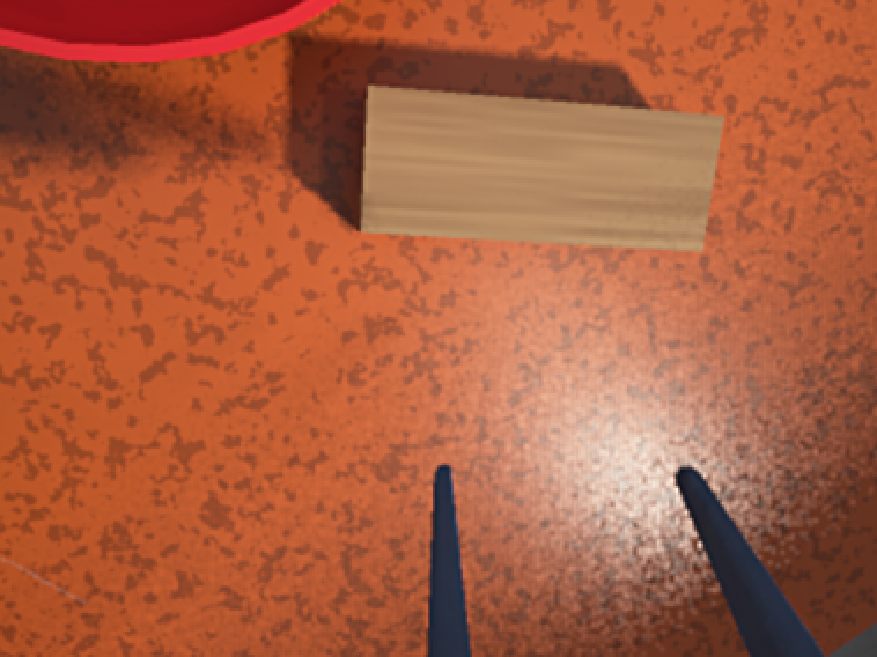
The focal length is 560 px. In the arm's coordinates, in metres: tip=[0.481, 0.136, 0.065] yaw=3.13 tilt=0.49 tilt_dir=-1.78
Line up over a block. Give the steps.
Block: at (535, 170)
Spot straight below the gripper: (453, 353)
Error right in the image ≈ 0.015 m
Error up in the image ≈ 0.056 m
Image right, in the arm's axes = (cos(yaw), sin(yaw)) = (cos(3.13), sin(3.13)) = (-1.000, 0.012)
Image up, in the arm's axes = (-sin(yaw), cos(yaw)) = (-0.012, -1.000)
Move = error right × image right + error up × image up = 0.015 × (-1.000, 0.012) + 0.056 × (-0.012, -1.000) = (-0.016, -0.056) m
New position = tip + move = (0.481, 0.136) + (-0.016, -0.056) = (0.465, 0.080) m
Distance to move = √((-0.016)² + (-0.056)²) = 0.058 m
Lined up already (within 0.02 m)? 0.058 ≥ 0.02, so no
